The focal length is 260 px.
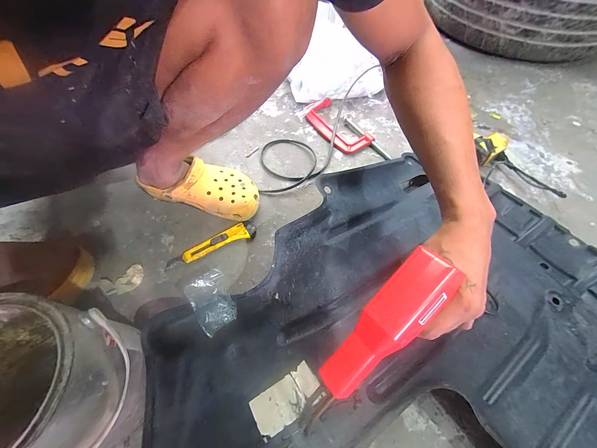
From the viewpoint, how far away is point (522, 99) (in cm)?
75.6

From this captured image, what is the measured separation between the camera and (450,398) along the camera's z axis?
15.04 inches

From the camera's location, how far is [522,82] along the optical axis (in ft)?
2.67

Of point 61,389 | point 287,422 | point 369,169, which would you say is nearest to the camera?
point 61,389

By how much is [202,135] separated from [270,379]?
13.52 inches

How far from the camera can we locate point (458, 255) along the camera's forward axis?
25.5 centimetres

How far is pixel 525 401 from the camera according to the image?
320 millimetres

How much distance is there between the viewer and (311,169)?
59.7cm

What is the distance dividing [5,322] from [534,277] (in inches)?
29.94

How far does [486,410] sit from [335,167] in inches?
19.56

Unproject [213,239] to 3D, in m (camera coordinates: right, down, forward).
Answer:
(-0.164, 0.031, 0.495)

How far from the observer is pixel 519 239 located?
1.675 ft

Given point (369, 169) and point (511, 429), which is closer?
point (511, 429)

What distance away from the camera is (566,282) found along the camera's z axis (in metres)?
0.45

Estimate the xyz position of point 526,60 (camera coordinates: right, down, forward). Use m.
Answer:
(0.754, -0.539, 0.843)

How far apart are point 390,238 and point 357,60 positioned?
0.51 m

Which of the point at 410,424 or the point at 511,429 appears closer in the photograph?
the point at 511,429

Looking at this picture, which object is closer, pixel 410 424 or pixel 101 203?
pixel 410 424

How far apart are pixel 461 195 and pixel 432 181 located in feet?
0.14

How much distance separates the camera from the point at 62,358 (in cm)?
22.9

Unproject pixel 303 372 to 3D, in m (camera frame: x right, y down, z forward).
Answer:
(0.007, 0.182, 0.315)

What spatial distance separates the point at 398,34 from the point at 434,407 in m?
0.50

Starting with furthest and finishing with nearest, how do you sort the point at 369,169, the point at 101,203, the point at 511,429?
1. the point at 101,203
2. the point at 369,169
3. the point at 511,429
